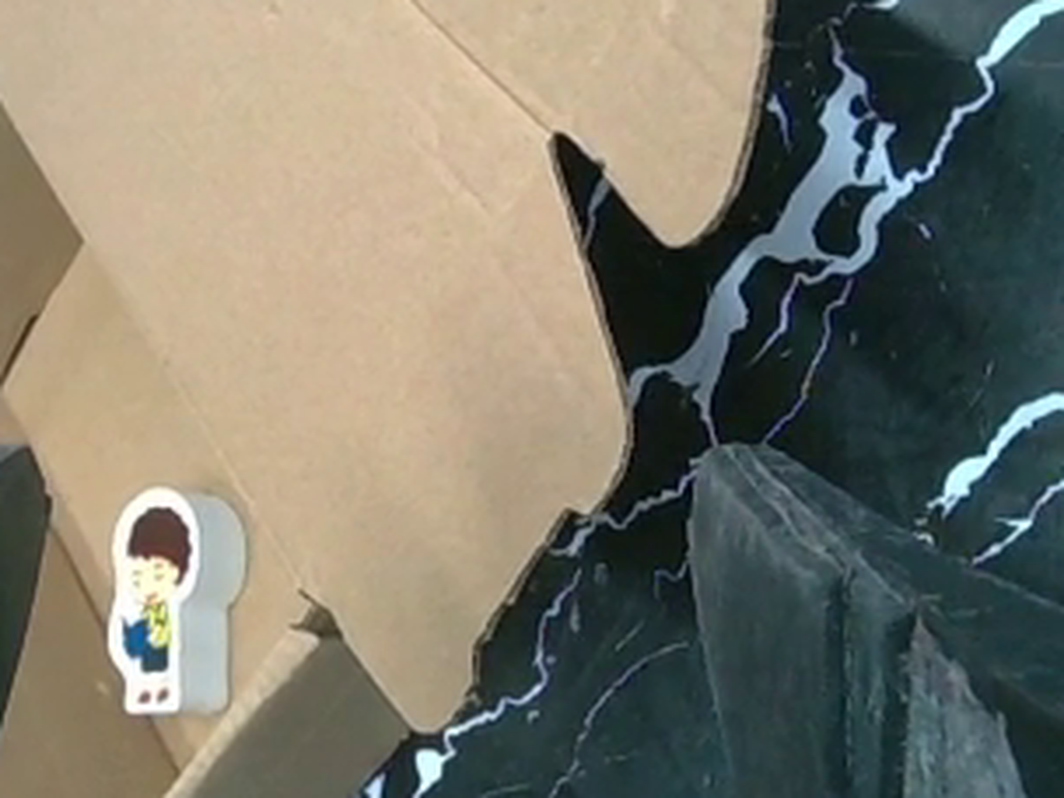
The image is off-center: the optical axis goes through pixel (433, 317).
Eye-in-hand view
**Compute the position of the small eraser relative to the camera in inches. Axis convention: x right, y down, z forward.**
(-2.3, 2.0, 12.2)

